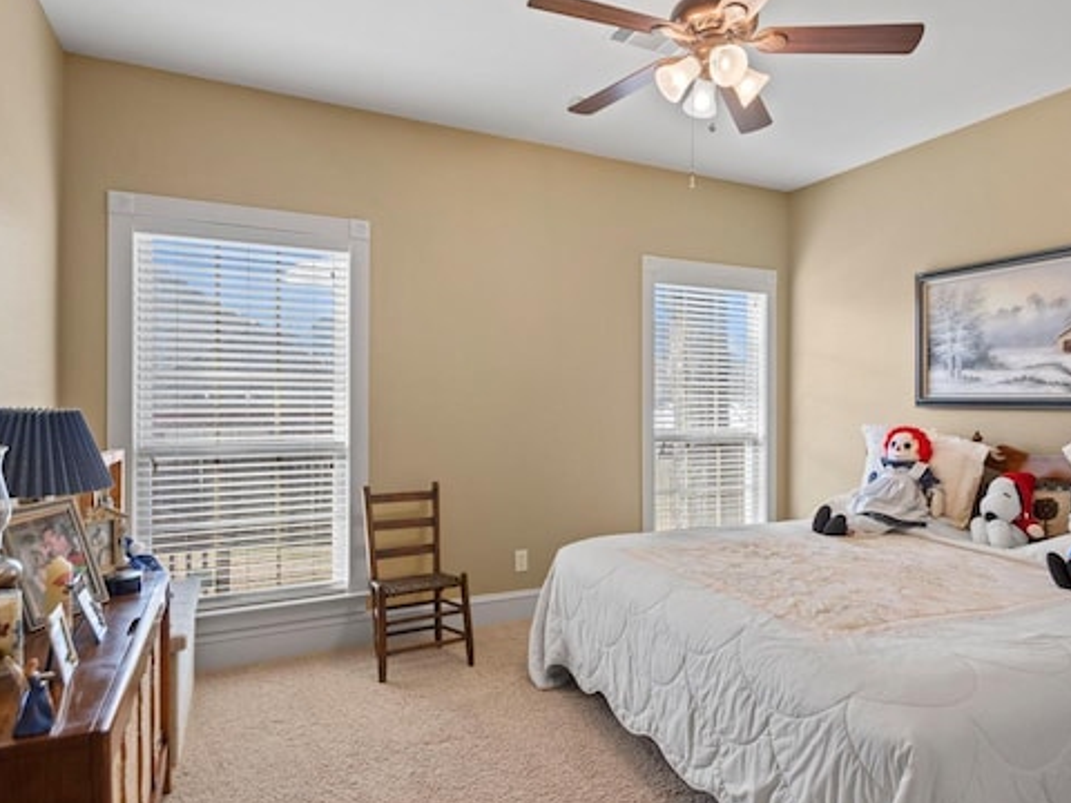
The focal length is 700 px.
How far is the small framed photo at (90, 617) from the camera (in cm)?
164.9
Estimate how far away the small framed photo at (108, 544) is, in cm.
216.6
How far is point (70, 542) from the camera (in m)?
1.724
